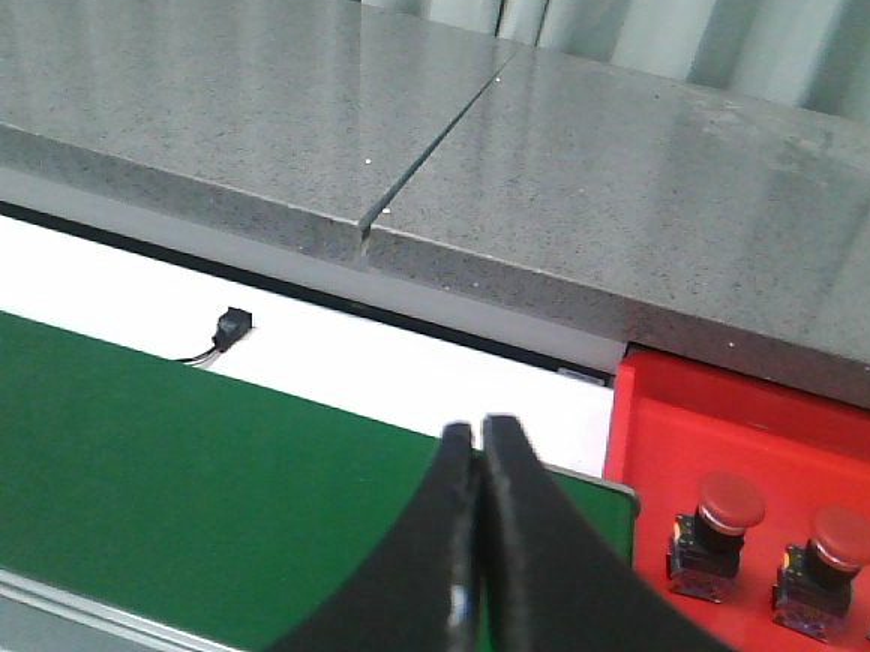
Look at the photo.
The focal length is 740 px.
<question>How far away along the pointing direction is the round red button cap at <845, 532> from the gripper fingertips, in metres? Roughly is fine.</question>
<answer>Around 0.24 m forward.</answer>
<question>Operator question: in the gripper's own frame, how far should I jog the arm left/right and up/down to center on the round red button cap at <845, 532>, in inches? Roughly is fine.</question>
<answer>Move the gripper 8 in to the right and 8 in down.</answer>
